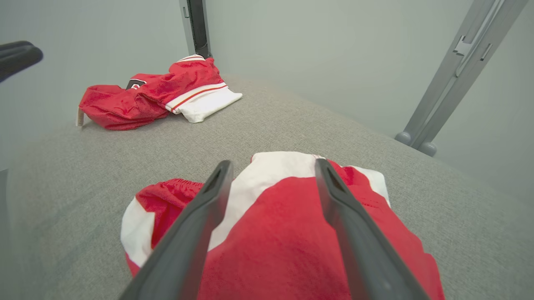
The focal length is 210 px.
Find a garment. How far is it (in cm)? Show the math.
Pixel: (190, 92)
Edge pixels: (93, 120), (223, 80)
Span in pixels = √((223 - 93)² + (120 - 80)²) = 136 px
True span ≈ 24.5 cm
Distance = focal length × true span / span in pixels = 210 × 24.5 / 136 = 37.8 cm
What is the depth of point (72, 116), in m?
0.643
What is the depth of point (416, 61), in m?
0.495
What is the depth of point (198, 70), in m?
0.405
